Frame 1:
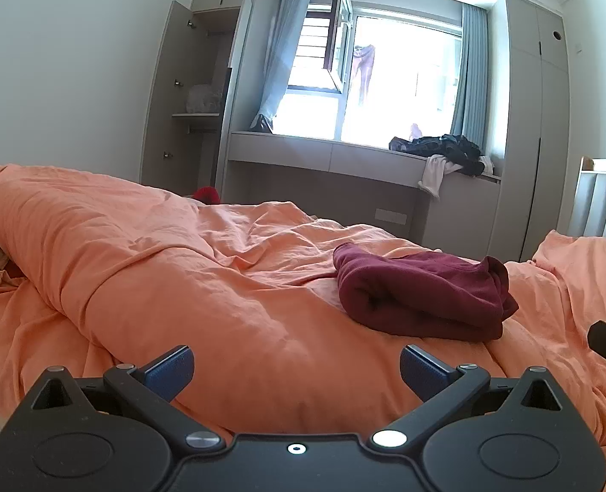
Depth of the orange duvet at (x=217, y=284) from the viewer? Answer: 13.8 inches.
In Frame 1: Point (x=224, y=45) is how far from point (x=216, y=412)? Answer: 117.1 inches.
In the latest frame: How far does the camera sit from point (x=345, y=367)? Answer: 10.5 inches.
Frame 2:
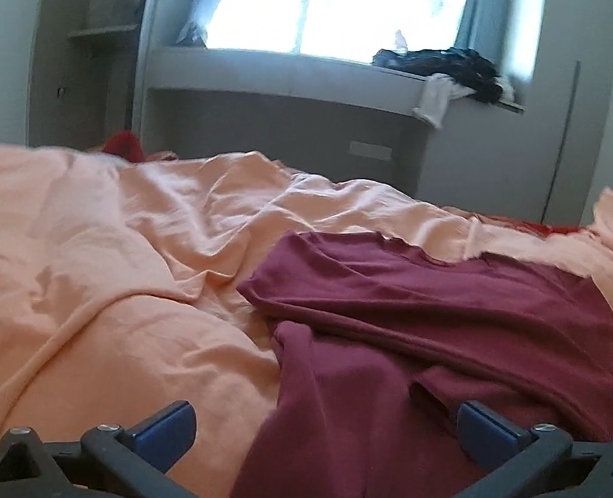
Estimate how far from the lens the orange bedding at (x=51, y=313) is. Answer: 10.0 inches.
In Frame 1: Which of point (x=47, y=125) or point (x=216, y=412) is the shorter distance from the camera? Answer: Point (x=216, y=412).
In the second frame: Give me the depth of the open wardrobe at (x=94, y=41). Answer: 72.8 inches.
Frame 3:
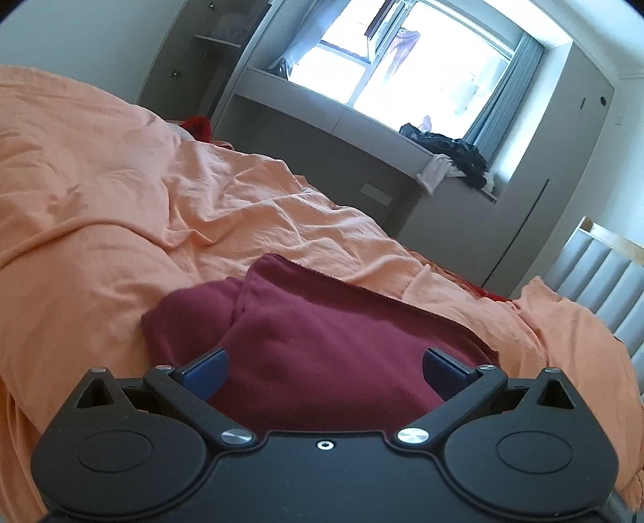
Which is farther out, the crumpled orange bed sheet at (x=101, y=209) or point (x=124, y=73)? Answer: Point (x=124, y=73).
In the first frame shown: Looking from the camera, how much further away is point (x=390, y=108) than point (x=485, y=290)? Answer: 89.1 inches.
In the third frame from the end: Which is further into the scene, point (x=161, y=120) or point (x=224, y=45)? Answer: Point (x=224, y=45).
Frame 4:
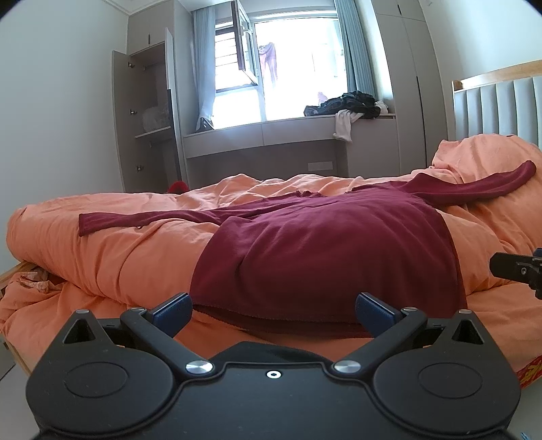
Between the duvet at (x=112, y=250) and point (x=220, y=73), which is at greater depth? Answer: Point (x=220, y=73).
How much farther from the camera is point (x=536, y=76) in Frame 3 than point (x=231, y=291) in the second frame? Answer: 44.9 inches.
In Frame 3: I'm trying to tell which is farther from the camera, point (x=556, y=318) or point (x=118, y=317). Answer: Point (x=556, y=318).
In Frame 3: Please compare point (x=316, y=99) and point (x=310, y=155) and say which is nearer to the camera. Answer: Point (x=316, y=99).
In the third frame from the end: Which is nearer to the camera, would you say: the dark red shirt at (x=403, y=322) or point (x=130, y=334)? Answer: Point (x=130, y=334).
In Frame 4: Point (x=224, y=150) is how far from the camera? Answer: 80.8 inches.
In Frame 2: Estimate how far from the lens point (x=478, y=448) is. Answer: 4.4 inches.
